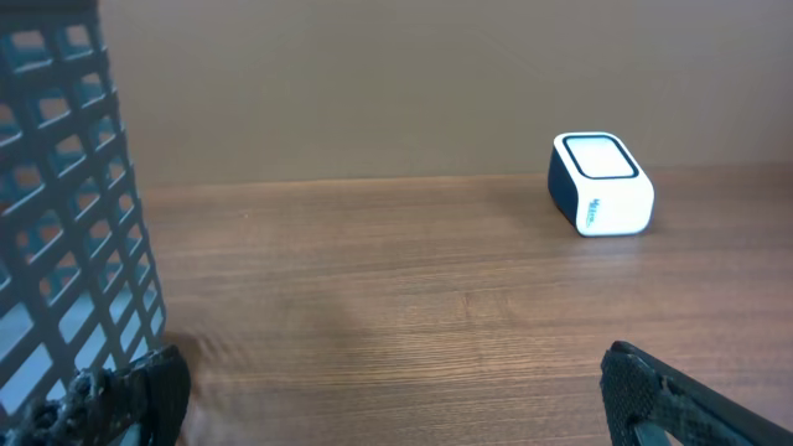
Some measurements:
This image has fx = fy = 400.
Ignoring left-right and up-down, how far ahead of the fingers along the gripper's pointing direction is the basket at column 81, row 296?
Answer: 98 mm
Sideways distance, fingertips to the basket at column 81, row 296?
Answer: 164 mm left
